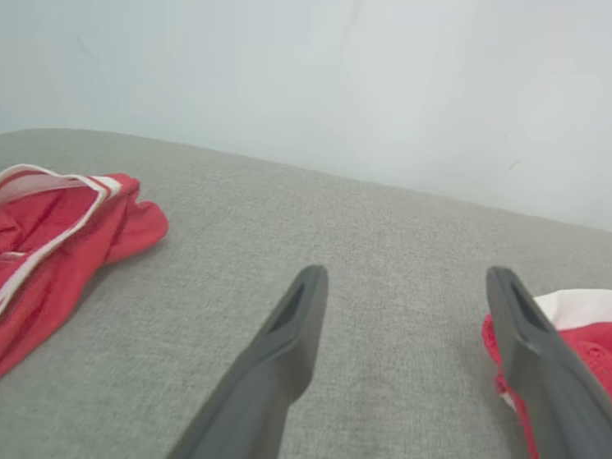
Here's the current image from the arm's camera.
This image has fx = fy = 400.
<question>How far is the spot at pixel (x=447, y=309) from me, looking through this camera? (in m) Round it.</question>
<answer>0.24 meters.</answer>
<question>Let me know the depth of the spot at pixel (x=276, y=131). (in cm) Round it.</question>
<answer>58 centimeters.</answer>
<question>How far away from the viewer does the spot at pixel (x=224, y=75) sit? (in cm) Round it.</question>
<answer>55 centimeters.</answer>
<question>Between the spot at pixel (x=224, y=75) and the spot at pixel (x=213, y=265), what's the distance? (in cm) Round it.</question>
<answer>37 centimeters.</answer>
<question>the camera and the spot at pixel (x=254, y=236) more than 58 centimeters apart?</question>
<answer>Nope.</answer>
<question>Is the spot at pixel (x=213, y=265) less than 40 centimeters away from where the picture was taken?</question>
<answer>Yep.</answer>
